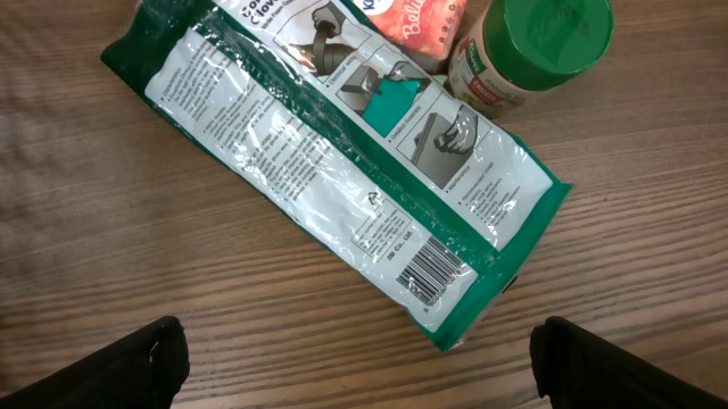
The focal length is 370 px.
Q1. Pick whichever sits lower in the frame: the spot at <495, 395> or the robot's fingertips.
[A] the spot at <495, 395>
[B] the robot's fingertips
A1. A

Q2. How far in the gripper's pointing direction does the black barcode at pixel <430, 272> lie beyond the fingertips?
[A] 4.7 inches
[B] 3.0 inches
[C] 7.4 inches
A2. A

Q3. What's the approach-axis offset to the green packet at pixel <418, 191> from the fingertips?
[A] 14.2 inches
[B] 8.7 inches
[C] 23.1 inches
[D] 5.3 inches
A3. D

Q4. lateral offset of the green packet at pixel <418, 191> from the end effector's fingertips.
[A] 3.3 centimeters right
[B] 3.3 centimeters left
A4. A

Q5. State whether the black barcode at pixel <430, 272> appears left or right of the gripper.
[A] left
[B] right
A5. B

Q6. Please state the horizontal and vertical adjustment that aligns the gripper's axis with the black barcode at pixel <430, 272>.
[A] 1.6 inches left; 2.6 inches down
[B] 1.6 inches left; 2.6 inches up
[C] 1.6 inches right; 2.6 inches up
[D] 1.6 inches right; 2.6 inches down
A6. D

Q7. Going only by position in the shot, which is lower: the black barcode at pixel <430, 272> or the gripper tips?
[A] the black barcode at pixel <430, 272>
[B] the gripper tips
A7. B

